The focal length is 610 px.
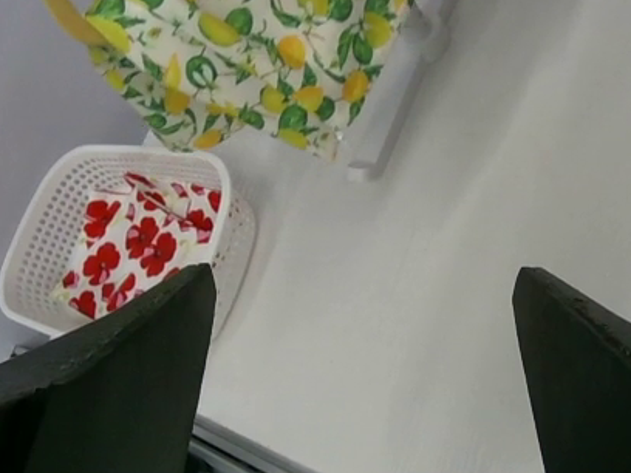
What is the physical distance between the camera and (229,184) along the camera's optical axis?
67.6 cm

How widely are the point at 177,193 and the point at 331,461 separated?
400 millimetres

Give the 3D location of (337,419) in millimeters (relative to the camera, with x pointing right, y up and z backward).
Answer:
(19, -166, -566)

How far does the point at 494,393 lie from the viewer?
1.642 feet

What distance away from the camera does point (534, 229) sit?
55.3 cm

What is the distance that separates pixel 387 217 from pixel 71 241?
460 millimetres

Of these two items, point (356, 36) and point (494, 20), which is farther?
point (494, 20)

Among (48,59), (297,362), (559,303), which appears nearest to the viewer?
(559,303)

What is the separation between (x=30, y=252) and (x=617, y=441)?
0.842 m

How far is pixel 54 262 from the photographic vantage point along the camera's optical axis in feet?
2.783

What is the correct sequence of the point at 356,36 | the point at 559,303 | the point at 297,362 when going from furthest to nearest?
1. the point at 297,362
2. the point at 356,36
3. the point at 559,303

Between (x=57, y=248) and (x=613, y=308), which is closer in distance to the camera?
(x=613, y=308)

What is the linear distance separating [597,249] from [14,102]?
709 mm

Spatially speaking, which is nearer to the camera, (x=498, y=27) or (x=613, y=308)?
(x=613, y=308)

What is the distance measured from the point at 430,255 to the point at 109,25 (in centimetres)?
34.3

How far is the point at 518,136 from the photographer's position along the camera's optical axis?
60.9cm

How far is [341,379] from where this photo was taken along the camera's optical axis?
58.3 cm

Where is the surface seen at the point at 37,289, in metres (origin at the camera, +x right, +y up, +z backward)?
(-0.364, -0.068, -0.835)

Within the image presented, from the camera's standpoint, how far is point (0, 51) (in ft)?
2.599

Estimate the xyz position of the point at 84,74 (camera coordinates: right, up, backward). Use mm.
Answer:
(-317, 223, -884)

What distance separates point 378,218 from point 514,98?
187mm

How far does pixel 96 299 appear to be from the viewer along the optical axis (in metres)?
0.810

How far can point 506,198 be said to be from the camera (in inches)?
22.89
